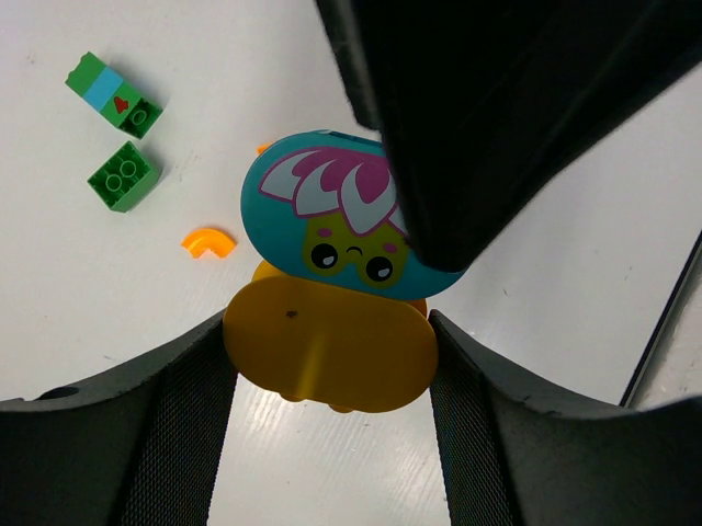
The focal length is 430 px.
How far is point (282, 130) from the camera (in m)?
0.343
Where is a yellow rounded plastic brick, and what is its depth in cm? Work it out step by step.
Pixel: (329, 367)
Edges: (223, 316), (433, 376)
Span in the image = √((433 − 223)² + (376 − 316)²) = 218 px
Real span ≈ 6.4 cm
Distance from the camera = focal length × real span / span in the image = 430 × 6.4 / 218 = 12.6 cm
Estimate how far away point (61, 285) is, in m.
0.363
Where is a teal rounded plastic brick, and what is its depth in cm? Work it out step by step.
Pixel: (319, 214)
Edges: (281, 140), (381, 295)
Span in the image = √((381 − 281)² + (295 − 140)²) = 184 px
Real span ≈ 4.8 cm
Distance from the camera = focal length × real span / span in the image = 430 × 4.8 / 184 = 11.2 cm
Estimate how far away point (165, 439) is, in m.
0.087
